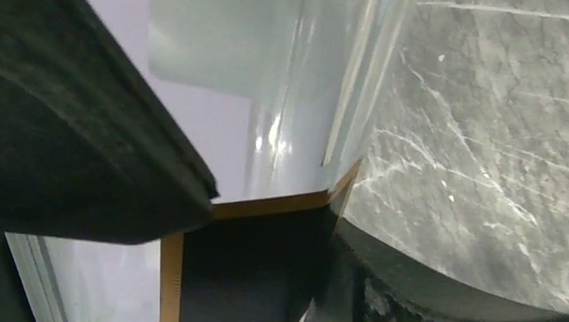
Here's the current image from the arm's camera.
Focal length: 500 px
* **distance from camera to the point at (278, 209) (centimeters):** 8.8
* **the point at (358, 287) depth (from camera) (centimeters):** 8.8
* **distance between the point at (358, 287) and the point at (373, 152) (centimeters):** 34.2
